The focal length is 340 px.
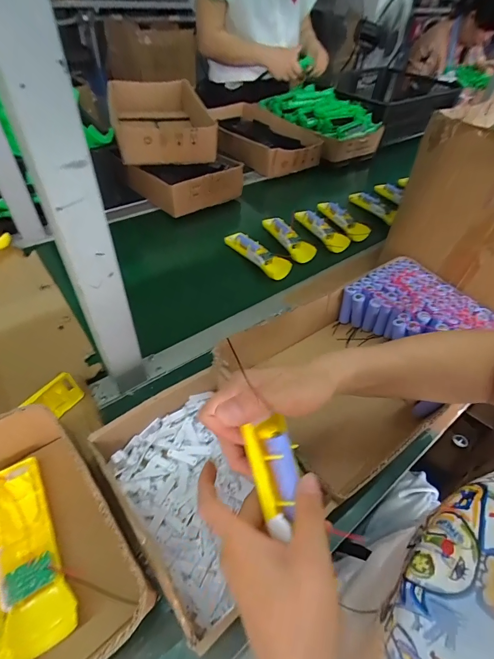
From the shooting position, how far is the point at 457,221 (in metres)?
0.52

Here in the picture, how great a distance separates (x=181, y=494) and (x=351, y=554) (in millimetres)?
236

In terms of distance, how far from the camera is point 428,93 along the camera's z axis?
3.272 ft

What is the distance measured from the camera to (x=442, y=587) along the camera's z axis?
208 mm

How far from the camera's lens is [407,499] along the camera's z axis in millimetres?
541

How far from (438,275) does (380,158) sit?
0.59m

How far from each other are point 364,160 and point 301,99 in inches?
9.53

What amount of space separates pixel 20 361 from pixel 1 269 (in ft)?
0.71

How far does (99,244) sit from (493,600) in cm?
37.4

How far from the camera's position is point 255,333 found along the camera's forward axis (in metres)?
0.47

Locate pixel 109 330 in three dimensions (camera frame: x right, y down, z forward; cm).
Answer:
(-15.4, 0.1, 38.0)

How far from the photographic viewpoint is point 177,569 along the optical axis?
1.072ft

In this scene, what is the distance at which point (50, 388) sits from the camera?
0.41 m

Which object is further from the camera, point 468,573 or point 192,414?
point 192,414

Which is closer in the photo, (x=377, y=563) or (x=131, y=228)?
(x=377, y=563)

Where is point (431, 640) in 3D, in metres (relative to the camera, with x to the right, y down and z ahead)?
(0.100, 0.169, 0.186)

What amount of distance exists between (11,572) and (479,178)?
27.78 inches

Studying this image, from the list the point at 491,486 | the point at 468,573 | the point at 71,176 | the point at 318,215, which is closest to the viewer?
the point at 468,573

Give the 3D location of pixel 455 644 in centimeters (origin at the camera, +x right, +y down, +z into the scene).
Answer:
(11.0, 16.6, 17.9)

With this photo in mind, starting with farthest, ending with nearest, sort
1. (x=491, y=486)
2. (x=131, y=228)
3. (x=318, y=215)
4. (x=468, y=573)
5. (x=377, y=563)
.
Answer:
(x=318, y=215)
(x=131, y=228)
(x=377, y=563)
(x=491, y=486)
(x=468, y=573)

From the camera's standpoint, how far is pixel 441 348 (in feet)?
1.12

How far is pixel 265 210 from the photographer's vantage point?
100.5 cm

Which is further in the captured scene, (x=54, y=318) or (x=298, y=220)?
(x=298, y=220)
